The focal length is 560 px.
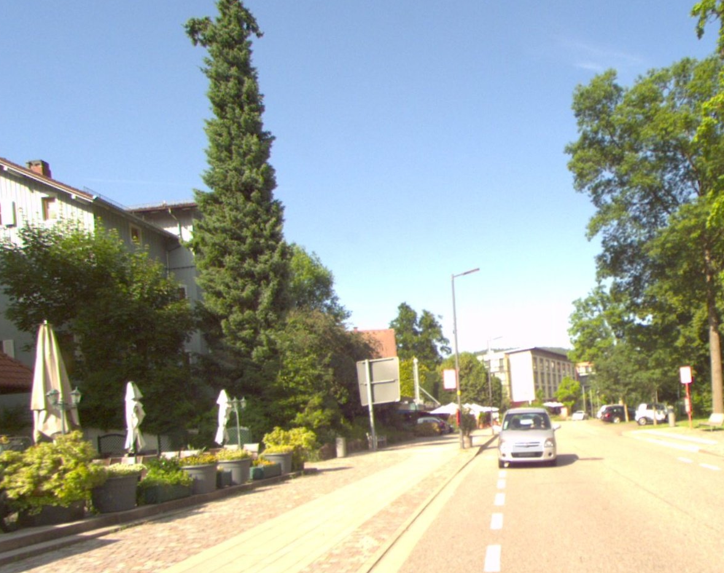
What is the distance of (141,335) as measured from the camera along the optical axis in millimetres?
23279

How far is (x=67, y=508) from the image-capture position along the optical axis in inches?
361

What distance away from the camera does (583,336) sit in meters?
68.6

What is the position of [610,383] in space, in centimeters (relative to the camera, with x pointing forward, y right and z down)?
(4379, 2105, 774)

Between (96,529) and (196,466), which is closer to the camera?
(96,529)

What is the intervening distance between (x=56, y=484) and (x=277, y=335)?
539 inches

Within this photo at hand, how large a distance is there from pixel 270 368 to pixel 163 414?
411 centimetres

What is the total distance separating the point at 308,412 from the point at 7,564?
14.1 m

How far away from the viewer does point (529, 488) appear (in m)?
10.8

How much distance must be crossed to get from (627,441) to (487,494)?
51.3 ft

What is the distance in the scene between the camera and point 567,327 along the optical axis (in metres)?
74.2

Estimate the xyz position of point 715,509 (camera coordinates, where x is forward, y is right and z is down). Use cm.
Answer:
(716, 540, 330)

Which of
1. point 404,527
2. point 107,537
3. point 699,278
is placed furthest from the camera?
point 699,278

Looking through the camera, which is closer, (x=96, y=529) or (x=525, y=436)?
(x=96, y=529)

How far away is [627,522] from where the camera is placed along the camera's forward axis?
6842 mm

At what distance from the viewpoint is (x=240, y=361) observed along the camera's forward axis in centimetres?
2460

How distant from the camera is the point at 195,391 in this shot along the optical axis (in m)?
24.1

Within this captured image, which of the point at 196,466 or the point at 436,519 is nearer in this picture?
the point at 436,519

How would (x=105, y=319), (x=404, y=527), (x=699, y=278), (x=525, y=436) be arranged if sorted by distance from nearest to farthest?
(x=404, y=527), (x=525, y=436), (x=105, y=319), (x=699, y=278)

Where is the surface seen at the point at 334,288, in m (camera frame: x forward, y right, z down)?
(41.15, -1.43, 0.30)

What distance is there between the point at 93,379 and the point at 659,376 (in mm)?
28486

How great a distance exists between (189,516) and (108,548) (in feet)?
7.85

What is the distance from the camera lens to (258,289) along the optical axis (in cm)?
2617
